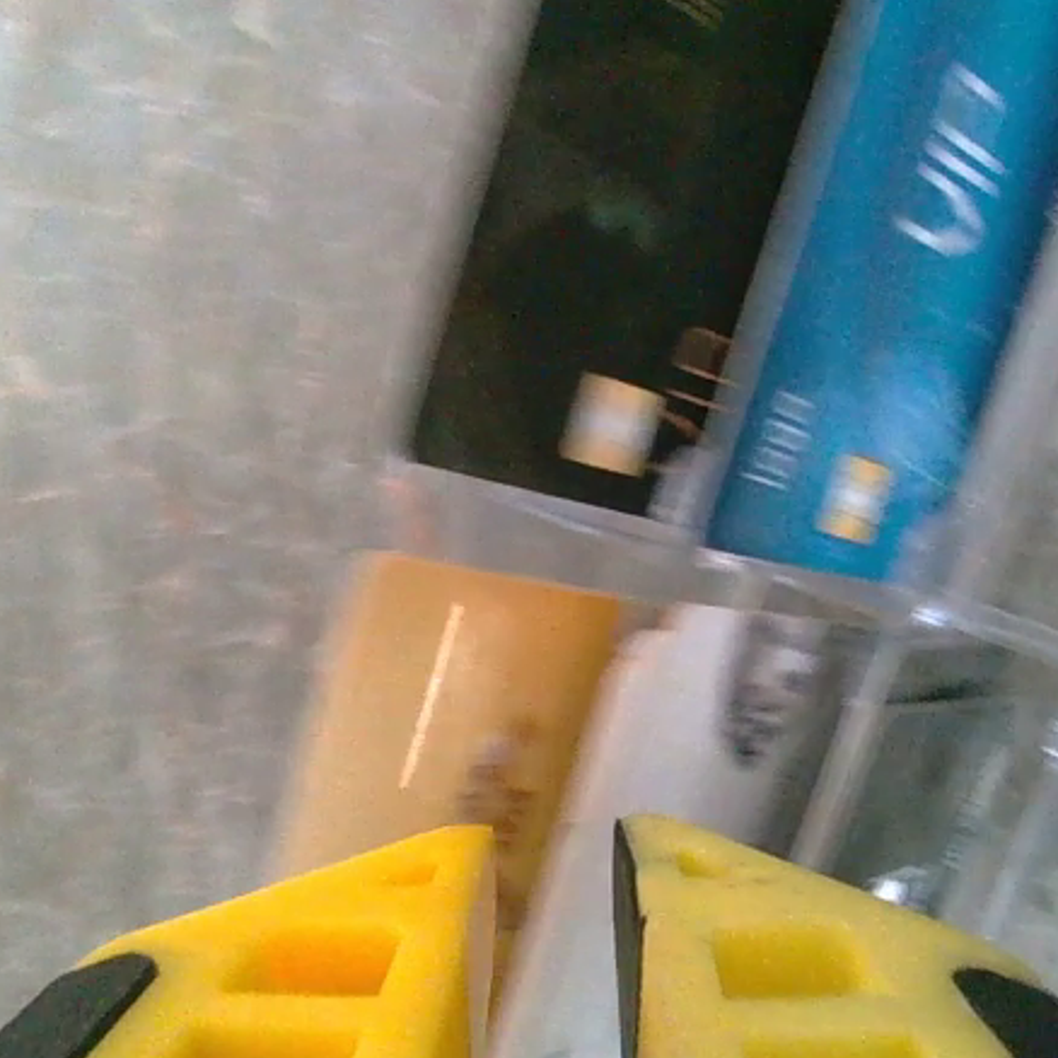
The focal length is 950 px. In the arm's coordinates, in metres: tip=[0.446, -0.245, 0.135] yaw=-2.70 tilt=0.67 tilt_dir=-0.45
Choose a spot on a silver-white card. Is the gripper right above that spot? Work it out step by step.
Silver-white card: at (711, 735)
Spot straight below the gripper: (634, 809)
Error right in the picture ≈ 0.007 m
Error up in the picture ≈ 0.008 m
Picture right, in the arm's axes = (cos(yaw), sin(yaw)) = (cos(-2.70), sin(-2.70)) = (-0.904, -0.427)
Picture up, in the arm's axes = (-sin(yaw), cos(yaw)) = (0.427, -0.904)
Move = error right × picture right + error up × picture up = 0.007 × (-0.904, -0.427) + 0.008 × (0.427, -0.904) = (-0.003, -0.010) m
Target = tip + move = (0.446, -0.245) + (-0.003, -0.010) = (0.443, -0.255) m
Distance to move = √((-0.003)² + (-0.010)²) = 0.010 m
Lined up (within 0.02 m)? 0.010 < 0.02, so yes
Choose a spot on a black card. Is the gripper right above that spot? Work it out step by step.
Black card: at (614, 204)
Spot straight below the gripper: (634, 809)
Error right in the picture ≈ 0.003 m
Error up in the picture ≈ 0.072 m
Picture right, in the arm's axes = (cos(yaw), sin(yaw)) = (cos(-2.70), sin(-2.70)) = (-0.904, -0.427)
Picture up, in the arm's axes = (-sin(yaw), cos(yaw)) = (0.427, -0.904)
Move = error right × picture right + error up × picture up = 0.003 × (-0.904, -0.427) + 0.072 × (0.427, -0.904) = (0.028, -0.066) m
Target = tip + move = (0.446, -0.245) + (0.028, -0.066) = (0.474, -0.311) m
Distance to move = √(0.028² + (-0.066)²) = 0.072 m
Lined up (within 0.02 m)? 0.072 ≥ 0.02, so no
